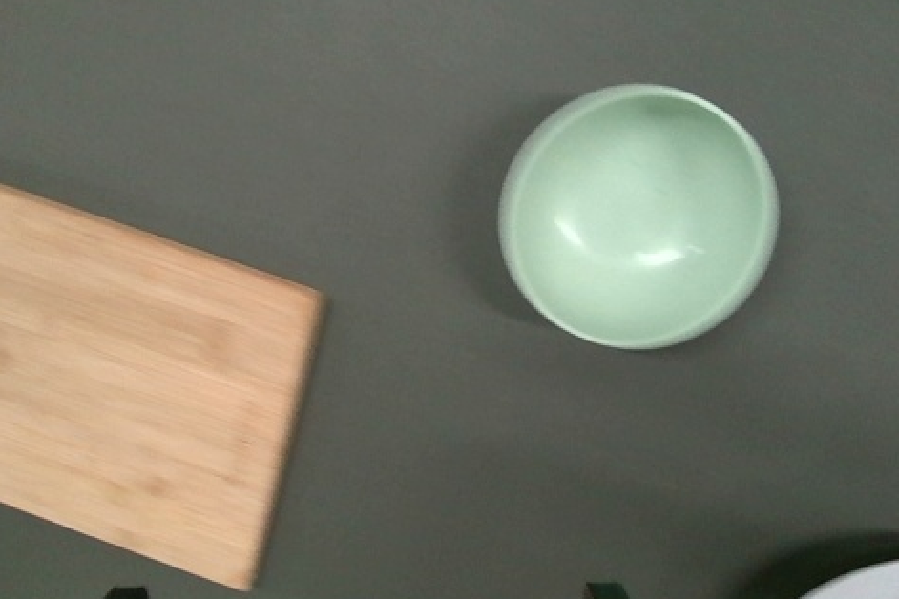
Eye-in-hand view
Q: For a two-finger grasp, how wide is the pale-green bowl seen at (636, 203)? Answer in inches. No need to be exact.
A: 5 inches
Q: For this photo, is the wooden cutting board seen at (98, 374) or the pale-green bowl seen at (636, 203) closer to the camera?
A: the pale-green bowl
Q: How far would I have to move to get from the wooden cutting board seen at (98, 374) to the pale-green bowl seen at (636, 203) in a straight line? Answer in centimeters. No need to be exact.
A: 37 centimeters
